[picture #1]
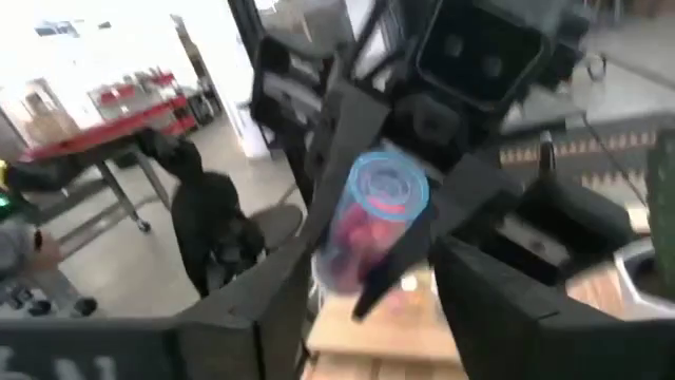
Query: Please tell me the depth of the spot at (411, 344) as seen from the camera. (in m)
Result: 0.55 metres
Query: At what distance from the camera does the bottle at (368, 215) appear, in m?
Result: 0.09 metres
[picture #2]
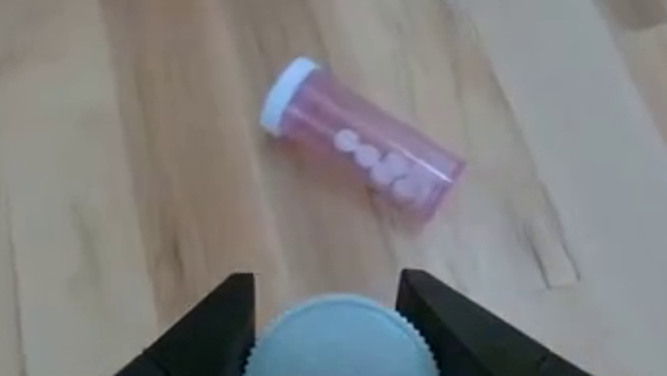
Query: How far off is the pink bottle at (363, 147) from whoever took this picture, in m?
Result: 0.21 metres
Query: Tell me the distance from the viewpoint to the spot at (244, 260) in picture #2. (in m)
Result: 0.20 metres
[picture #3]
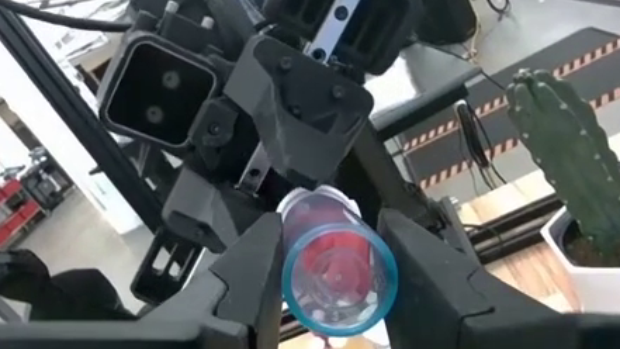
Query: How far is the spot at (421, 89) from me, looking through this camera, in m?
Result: 1.13 metres
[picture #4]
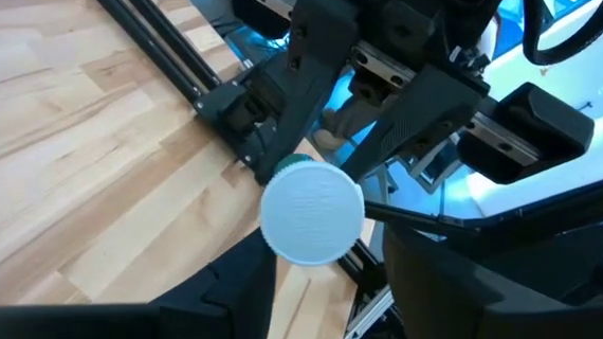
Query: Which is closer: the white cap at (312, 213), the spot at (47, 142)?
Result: The white cap at (312, 213)
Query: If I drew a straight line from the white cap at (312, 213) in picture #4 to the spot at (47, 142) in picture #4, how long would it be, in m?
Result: 0.39 metres
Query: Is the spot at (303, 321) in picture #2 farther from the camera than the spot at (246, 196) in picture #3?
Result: No
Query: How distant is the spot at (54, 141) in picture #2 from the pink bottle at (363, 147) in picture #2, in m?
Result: 0.11 metres
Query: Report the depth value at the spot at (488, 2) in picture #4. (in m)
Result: 0.14 metres
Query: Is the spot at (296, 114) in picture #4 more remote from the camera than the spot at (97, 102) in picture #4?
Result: No
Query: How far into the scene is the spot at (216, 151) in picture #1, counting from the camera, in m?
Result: 5.07 metres
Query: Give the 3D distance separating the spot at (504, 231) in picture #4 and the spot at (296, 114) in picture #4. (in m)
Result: 0.44 metres
